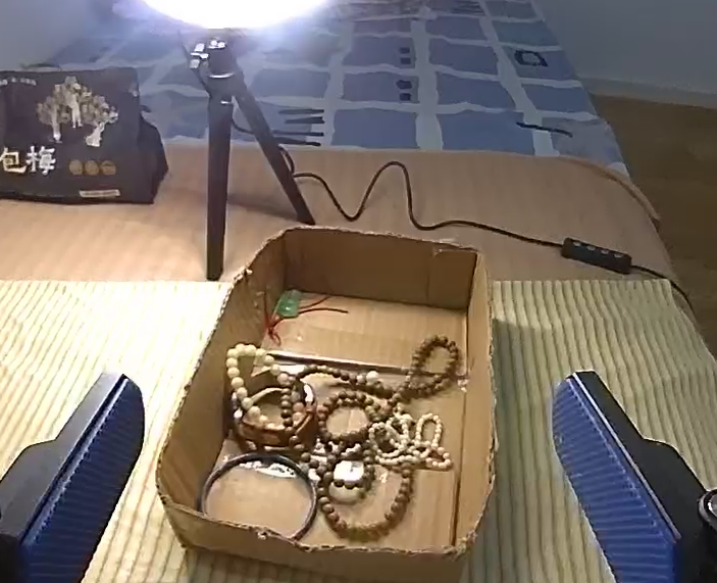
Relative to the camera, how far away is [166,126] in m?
0.80

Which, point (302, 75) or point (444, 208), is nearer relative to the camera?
point (444, 208)

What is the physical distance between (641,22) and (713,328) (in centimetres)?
105.8

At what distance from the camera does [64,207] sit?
0.63 meters

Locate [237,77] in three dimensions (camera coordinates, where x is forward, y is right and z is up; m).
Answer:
(0.504, -0.103, 0.180)

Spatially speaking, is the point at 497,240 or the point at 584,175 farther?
the point at 584,175

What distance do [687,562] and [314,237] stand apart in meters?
0.44

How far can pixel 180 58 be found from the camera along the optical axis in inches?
39.83

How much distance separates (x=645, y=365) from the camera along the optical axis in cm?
45.6

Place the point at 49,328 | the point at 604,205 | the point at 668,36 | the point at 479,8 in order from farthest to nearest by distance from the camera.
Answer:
the point at 668,36
the point at 479,8
the point at 604,205
the point at 49,328

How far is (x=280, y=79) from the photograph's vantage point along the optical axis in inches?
37.30

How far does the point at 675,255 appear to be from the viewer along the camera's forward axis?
114.3cm

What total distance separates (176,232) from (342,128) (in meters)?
0.31

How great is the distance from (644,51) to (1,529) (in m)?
1.95

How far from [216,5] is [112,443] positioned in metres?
0.43

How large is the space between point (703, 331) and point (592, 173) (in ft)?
1.53

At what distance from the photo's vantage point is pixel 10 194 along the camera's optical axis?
2.076ft

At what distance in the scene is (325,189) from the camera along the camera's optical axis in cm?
66.4

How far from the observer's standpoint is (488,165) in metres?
0.71

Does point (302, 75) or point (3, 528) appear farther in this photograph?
point (302, 75)

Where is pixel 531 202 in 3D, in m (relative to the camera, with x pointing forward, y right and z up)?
(0.652, 0.186, 0.092)

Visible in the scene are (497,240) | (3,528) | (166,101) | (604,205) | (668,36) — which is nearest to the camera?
(3,528)

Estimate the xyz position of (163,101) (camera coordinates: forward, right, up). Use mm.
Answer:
(865, -289, 275)
